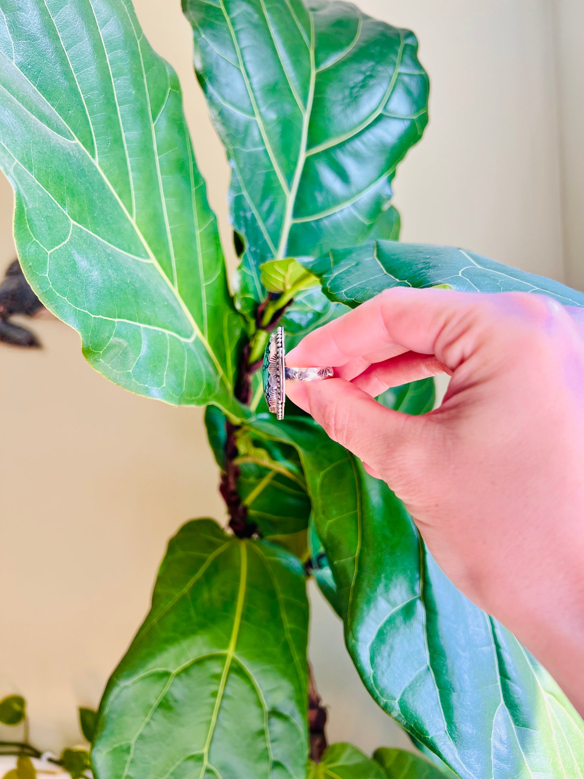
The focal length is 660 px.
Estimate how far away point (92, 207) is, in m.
0.31
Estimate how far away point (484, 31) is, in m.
0.57
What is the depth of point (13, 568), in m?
0.58
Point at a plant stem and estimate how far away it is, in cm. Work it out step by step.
Position in the image: (244, 397)
Edge pixels: (233, 530), (270, 292)
Size in pixels = sqrt((270 - 233)^2 + (530 - 292)^2) = 241 px
Actual size: about 16.0 cm
Distance = focal length * actual size / size in pixels = 660 * 16.0 / 241 = 43.8 cm
